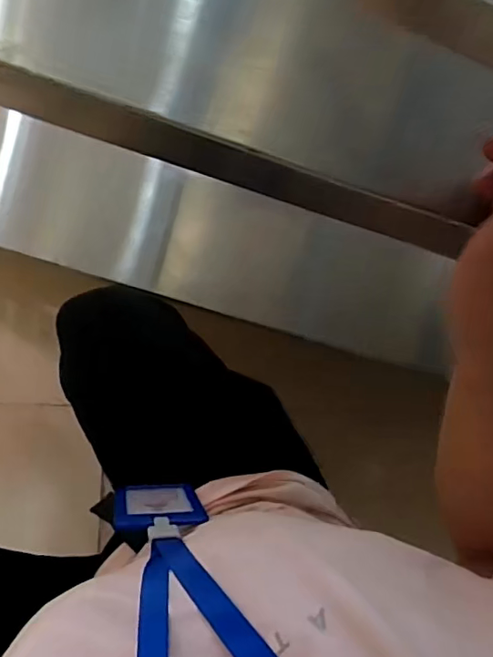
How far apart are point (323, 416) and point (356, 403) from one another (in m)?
0.08

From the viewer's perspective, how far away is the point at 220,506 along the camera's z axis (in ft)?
1.43

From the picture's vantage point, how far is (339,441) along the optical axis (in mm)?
871

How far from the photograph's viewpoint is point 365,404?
0.81 meters

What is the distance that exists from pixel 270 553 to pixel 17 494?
0.63m

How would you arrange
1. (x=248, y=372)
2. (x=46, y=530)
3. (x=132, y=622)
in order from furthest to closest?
(x=248, y=372) → (x=46, y=530) → (x=132, y=622)

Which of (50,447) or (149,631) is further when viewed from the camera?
(50,447)

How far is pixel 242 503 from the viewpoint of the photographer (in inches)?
17.67

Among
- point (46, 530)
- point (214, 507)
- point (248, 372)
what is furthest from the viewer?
point (248, 372)

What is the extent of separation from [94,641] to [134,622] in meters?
0.02

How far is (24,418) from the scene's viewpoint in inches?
30.42

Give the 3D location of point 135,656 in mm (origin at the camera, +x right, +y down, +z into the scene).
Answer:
(-52, 155, 236)

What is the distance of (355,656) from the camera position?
8.10 inches

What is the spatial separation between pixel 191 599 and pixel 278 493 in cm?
20.9

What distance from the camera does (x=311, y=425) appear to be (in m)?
0.91

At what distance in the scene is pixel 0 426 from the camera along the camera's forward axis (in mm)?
766

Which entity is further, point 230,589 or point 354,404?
point 354,404

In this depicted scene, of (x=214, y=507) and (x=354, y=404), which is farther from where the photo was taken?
(x=354, y=404)

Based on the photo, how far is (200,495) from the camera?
1.470 ft

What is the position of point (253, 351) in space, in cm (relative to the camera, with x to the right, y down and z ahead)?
(1.4, 4.4, 98.5)

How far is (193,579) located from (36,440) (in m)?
0.58

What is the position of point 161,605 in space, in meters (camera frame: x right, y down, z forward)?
(-0.044, 0.144, 0.262)

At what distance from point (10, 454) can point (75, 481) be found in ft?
0.35
